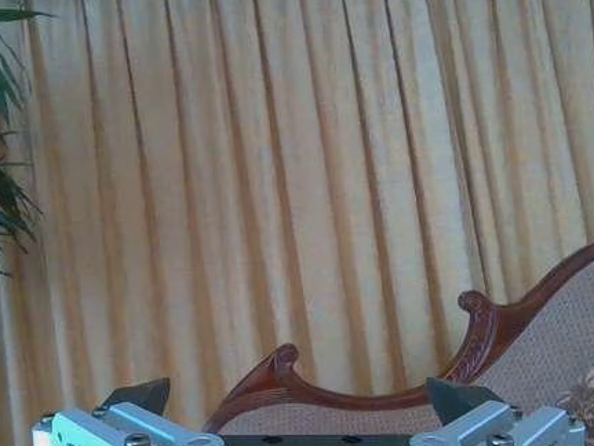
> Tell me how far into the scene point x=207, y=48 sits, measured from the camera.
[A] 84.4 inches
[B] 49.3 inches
A
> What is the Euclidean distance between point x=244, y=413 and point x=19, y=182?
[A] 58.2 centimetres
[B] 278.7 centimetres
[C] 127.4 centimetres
C
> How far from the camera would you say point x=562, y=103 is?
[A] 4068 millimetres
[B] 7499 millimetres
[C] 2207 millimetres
C
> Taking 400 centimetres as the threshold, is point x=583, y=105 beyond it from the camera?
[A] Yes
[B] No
B
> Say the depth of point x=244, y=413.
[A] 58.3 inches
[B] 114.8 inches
A
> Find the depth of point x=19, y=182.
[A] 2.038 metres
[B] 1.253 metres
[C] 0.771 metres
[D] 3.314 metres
A
